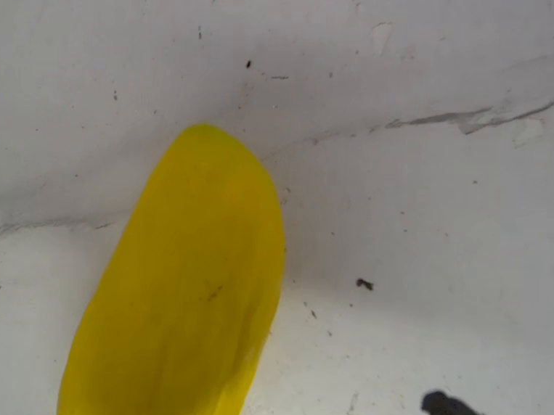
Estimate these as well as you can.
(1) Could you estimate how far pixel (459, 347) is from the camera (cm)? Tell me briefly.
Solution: Pixel (459, 347) is at a depth of 18.1 cm.
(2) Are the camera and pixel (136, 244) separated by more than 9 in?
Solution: no
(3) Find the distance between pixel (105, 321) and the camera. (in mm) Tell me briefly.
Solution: The distance from the camera to pixel (105, 321) is 132 mm.
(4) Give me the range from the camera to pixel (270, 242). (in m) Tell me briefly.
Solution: From where the picture was taken, pixel (270, 242) is about 0.142 m away.
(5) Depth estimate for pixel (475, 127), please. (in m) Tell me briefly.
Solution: The z-distance from the camera to pixel (475, 127) is 0.178 m.
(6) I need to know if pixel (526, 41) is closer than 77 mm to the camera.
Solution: no
